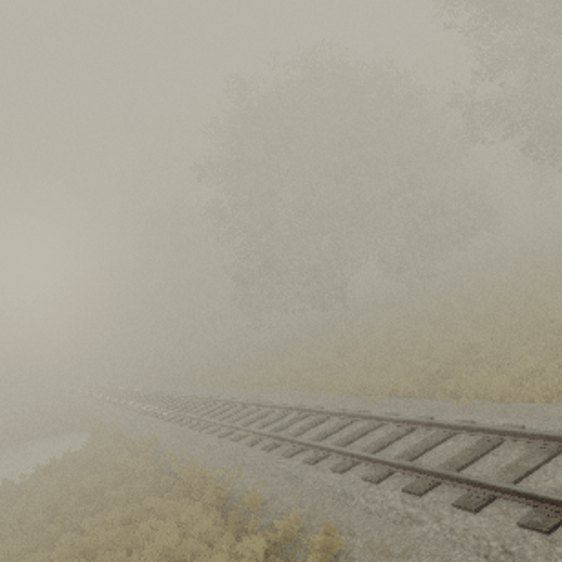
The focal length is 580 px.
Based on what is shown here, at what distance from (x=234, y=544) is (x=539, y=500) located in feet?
19.6

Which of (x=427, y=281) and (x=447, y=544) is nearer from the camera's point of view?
(x=447, y=544)

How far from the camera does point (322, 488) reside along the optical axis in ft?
38.4

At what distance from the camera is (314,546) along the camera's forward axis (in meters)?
9.34

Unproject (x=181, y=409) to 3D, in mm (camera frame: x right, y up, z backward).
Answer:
(-4590, -5773, -26498)

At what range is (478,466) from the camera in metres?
9.88

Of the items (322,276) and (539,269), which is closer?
(539,269)

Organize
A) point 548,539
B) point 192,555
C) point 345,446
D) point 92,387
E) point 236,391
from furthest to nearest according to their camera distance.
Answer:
point 92,387 > point 236,391 > point 345,446 > point 192,555 > point 548,539

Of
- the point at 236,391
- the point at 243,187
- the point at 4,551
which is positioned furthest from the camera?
the point at 243,187

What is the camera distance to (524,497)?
820cm

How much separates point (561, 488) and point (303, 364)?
19574 mm

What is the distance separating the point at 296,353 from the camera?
1276 inches

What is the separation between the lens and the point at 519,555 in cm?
733

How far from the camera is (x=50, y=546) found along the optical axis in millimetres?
15339

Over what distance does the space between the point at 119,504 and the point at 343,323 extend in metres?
20.8

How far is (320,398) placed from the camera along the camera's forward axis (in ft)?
63.3

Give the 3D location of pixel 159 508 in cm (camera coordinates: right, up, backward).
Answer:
(-320, -586, -1528)

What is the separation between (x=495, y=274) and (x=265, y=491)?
23.5m

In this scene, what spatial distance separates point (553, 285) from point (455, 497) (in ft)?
50.7

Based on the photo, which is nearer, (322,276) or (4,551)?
(4,551)

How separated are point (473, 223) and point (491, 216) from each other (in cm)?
128
